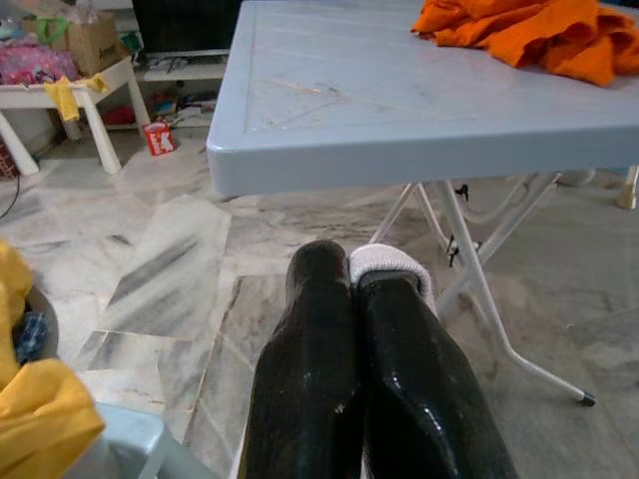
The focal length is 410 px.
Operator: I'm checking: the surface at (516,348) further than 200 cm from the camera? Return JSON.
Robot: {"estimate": false}
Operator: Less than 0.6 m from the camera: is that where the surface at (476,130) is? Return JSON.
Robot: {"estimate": true}
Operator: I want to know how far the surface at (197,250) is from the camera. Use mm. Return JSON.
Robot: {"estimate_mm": 1392}
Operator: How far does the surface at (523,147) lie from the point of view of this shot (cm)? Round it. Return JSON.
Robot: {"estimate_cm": 36}
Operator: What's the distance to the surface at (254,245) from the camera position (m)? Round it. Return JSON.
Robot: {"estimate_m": 1.40}
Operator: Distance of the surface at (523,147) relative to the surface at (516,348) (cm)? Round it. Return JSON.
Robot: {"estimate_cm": 85}
